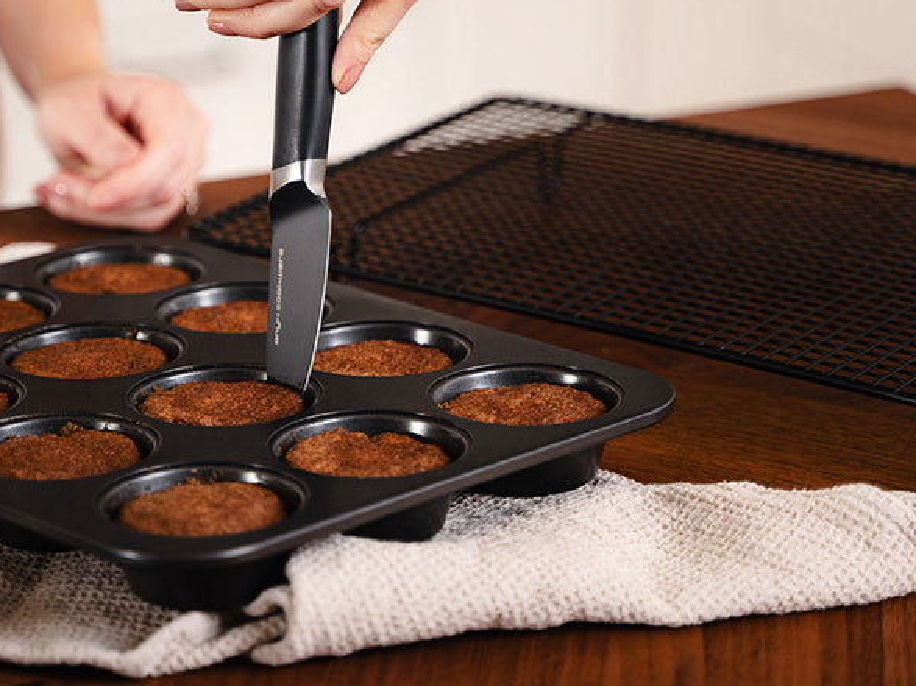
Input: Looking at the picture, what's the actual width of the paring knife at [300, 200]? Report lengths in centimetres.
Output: 2.3 cm
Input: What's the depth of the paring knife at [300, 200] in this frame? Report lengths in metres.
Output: 0.898 m
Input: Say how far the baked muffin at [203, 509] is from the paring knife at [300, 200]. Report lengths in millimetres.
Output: 145 mm
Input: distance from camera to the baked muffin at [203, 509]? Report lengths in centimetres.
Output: 81.5 cm
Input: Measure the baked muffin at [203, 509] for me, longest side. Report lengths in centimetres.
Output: 6.0 cm
